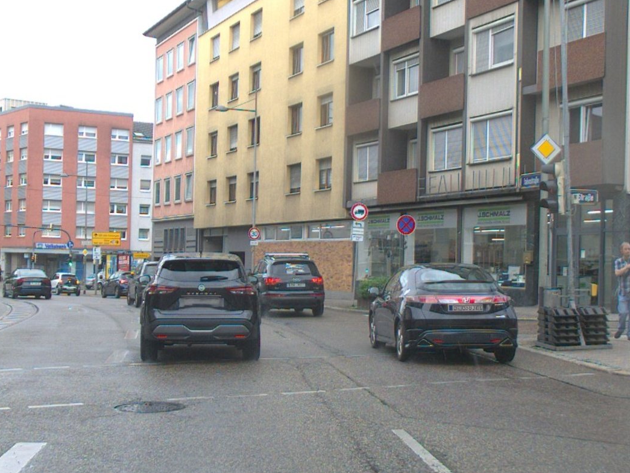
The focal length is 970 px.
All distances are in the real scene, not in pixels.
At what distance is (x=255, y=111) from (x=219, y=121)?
18.4ft

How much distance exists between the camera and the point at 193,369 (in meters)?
13.5

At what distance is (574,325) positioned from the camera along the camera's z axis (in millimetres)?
16458

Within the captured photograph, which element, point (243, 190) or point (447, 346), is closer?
point (447, 346)

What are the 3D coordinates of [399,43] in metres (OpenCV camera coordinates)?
(3.27, -7.16, 38.27)

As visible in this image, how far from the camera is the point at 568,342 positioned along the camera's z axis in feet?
54.0

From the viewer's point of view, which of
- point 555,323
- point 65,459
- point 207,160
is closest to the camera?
point 65,459

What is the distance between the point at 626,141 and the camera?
27.9 m

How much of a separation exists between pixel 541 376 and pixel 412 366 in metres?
1.89

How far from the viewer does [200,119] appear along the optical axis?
6028cm

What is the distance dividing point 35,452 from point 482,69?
28.1 meters

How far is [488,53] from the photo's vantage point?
33.2 m

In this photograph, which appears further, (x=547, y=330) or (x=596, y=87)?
(x=596, y=87)

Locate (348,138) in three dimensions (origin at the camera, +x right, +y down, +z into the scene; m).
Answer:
(1.41, -3.99, 41.99)

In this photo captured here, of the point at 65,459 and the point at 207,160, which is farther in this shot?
the point at 207,160

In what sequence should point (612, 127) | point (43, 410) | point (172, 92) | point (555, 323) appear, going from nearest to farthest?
point (43, 410)
point (555, 323)
point (612, 127)
point (172, 92)

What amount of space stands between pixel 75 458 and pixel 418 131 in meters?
33.0

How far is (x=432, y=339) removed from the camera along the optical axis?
14.1m

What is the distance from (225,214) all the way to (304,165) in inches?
423

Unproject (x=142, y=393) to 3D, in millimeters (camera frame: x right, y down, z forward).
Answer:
(-1992, 1721, 11117)

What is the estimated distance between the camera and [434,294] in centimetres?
1419

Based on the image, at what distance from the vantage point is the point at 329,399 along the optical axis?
10.7 m

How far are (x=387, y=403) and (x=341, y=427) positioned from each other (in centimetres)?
156
